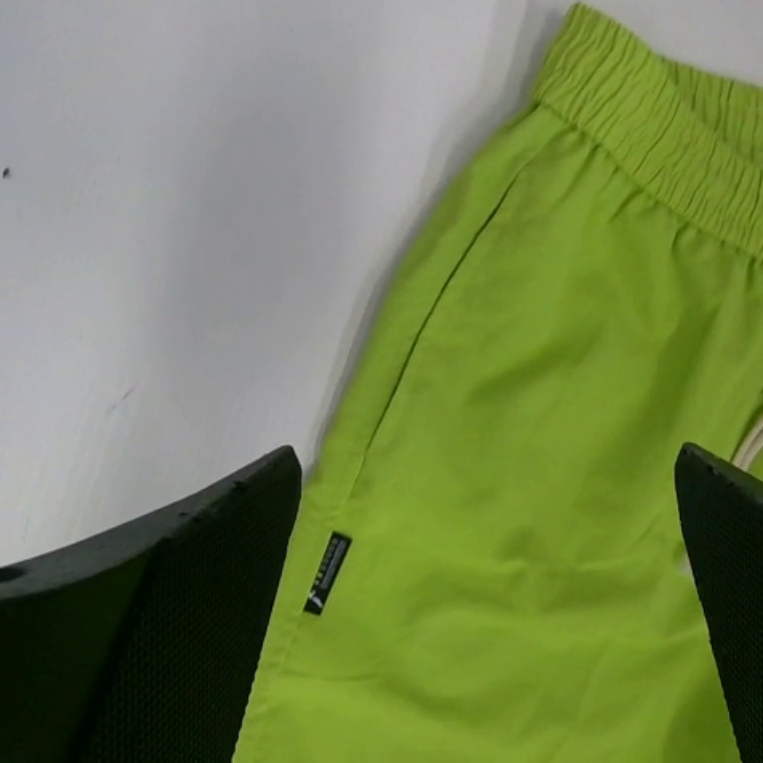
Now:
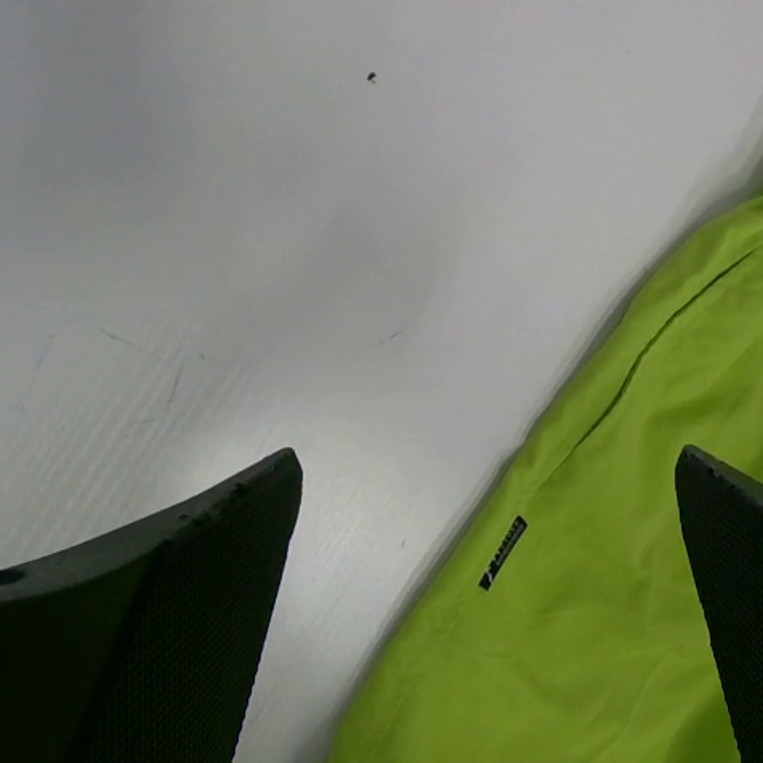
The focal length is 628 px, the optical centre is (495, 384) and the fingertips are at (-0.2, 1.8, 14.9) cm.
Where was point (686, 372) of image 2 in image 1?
[493, 332]
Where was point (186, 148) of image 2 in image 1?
out of view
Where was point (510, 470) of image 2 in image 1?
[306, 490]
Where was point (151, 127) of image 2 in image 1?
out of view
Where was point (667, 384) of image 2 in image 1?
[475, 352]
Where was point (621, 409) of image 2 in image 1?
[401, 401]
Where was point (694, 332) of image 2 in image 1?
[481, 288]
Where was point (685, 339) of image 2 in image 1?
[472, 298]
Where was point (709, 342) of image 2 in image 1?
[501, 294]
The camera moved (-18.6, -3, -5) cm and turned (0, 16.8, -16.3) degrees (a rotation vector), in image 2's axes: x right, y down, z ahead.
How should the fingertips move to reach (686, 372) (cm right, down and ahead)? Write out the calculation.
In image 1: (493, 332)
Lens distortion: small
Corrected for the turn = (493, 332) rotated by (0, -16.8, 16.3) degrees = (322, 305)
Shift in x = 322 - 686 = -364 px
Pixels from centre = 322 - 495 = -173 px
Depth = (focal length * move right - pixels from centre * move ahead) / shift = (628 * (-18.6) - (-173) * (-5)) / (-364) = (-11680.8 - 865) / (-364) = -12545.8 / (-364) = 34.5 cm
Right of the camera = (x - centre x) * depth / focal length = (686 - 495) * 34.5 / 628 = 10.5 cm
Down from the camera = (y - centre y) * depth / focal length = (372 - 384) * 34.5 / 628 = -0.7 cm
From the fingertips = (right, down, depth) - fingertips = (10.5, -0.7, 34.5) - (-0.2, 1.8, 14.9) = (10.7, -2.5, 19.6) cm
If I closed now, would that point be between the fingertips? no
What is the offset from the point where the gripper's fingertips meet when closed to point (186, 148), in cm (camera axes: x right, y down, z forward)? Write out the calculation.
In image 1: out of view, so can't triangulate
Depth by eye: about 21.4 cm
Right of the camera = (x - centre x) * depth / focal length = (186 - 495) * 21.4 / 628 = -10.5 cm
Down from the camera = (y - centre y) * depth / focal length = (148 - 384) * 21.4 / 628 = -8.0 cm
From the fingertips = (right, down, depth) - fingertips = (-10.5, -8.0, 21.4) - (-0.2, 1.8, 14.9) = (-10.3, -9.8, 6.5) cm
If I closed now, would that point be between the fingertips? no
